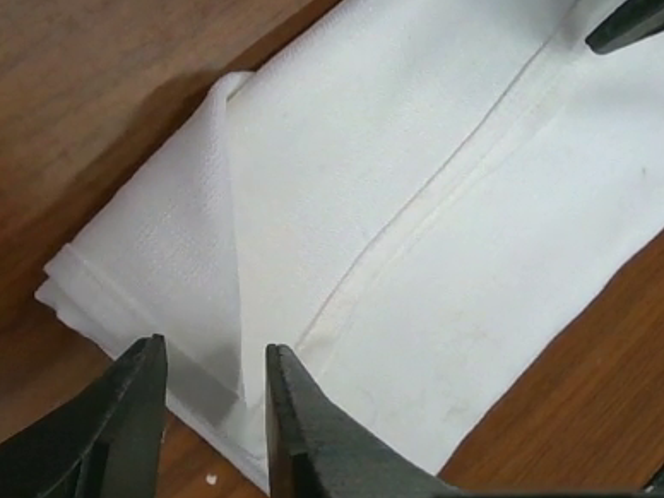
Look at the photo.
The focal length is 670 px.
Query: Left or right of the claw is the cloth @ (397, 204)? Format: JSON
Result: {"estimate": "right"}
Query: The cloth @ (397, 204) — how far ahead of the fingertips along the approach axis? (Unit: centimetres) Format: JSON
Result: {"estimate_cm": 7.5}
